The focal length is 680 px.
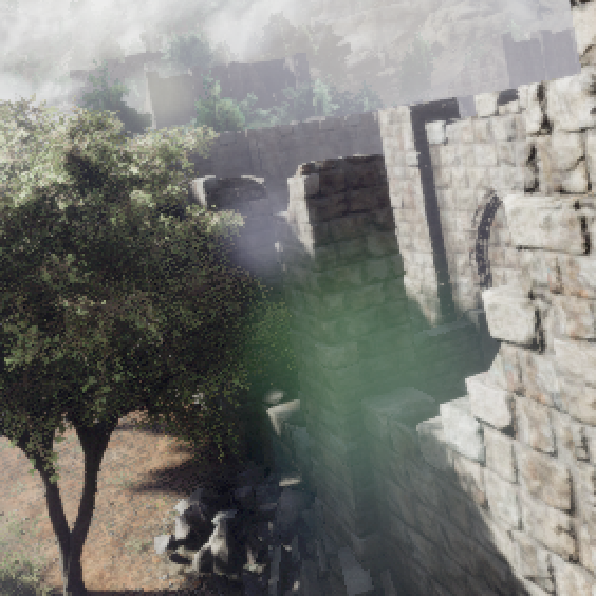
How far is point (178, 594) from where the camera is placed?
37.6 ft

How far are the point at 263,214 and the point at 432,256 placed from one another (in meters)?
4.18

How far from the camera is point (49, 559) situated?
1279 cm

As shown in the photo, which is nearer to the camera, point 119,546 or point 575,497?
point 575,497

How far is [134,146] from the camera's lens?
46.2 ft

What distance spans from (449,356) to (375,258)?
580cm

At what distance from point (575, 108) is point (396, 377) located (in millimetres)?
5508

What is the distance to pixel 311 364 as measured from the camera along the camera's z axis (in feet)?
34.0

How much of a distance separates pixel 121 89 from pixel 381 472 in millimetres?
32542

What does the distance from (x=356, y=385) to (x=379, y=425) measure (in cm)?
61

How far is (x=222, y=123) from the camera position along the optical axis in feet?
99.3

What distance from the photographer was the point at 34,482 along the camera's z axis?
1575 centimetres

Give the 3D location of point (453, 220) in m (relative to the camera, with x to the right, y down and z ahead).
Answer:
(3.29, -1.82, 15.28)

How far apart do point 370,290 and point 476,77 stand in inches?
2434

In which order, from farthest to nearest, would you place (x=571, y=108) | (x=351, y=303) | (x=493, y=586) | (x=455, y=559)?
(x=351, y=303) > (x=455, y=559) > (x=493, y=586) > (x=571, y=108)

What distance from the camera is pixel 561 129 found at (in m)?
5.50

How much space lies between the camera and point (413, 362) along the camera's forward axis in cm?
1025

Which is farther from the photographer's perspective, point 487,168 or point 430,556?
point 487,168

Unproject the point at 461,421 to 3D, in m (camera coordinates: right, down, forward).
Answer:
(1.64, 1.17, 7.83)

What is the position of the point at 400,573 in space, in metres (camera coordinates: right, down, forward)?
(1.24, 3.47, 10.23)

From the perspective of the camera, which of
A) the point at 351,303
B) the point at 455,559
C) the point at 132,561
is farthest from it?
the point at 132,561

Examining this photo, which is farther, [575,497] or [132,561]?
[132,561]

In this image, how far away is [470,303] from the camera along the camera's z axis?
1562 centimetres
